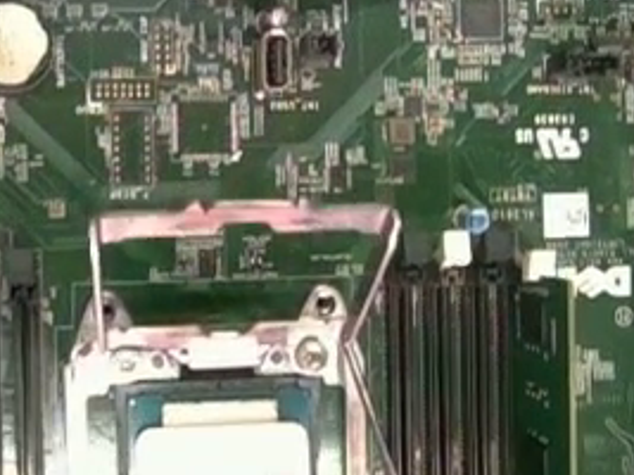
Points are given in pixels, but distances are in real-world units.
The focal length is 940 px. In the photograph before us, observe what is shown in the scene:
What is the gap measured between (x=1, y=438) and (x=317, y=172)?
104 millimetres

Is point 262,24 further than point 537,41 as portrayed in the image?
No

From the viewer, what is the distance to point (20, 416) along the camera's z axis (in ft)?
0.752

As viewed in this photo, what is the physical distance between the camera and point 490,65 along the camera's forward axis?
0.254 meters

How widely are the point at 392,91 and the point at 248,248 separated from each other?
0.184ft

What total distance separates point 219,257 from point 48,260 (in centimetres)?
4.3

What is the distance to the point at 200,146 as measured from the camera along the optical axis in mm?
238

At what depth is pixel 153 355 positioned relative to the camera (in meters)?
0.234

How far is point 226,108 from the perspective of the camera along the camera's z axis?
0.785ft

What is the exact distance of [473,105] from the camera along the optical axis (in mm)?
254

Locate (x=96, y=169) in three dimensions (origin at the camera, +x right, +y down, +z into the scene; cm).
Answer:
(-5.6, -1.7, 23.3)

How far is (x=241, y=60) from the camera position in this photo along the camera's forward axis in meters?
0.240

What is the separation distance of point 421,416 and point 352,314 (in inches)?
1.26

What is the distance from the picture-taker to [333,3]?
244mm

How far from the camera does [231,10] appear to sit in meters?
0.238

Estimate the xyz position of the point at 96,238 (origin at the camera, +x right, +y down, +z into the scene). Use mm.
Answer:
(-55, 0, 229)

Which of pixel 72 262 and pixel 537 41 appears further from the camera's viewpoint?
pixel 537 41

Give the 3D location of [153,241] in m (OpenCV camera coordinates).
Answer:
(-0.042, 0.001, 0.237)

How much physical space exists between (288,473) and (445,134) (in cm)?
9.6

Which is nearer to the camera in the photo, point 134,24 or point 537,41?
point 134,24

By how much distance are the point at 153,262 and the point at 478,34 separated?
105 mm
